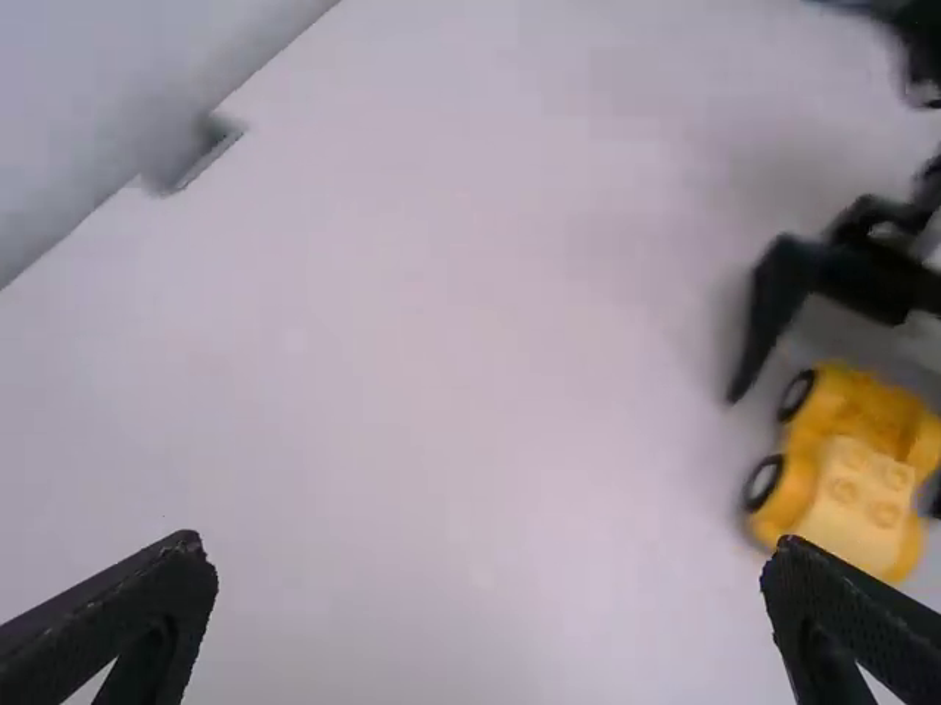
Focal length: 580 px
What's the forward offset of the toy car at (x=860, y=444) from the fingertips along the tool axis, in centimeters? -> approx. 12.0 centimeters
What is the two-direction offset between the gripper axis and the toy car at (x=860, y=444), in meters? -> right: 0.152 meters, down: 0.059 meters
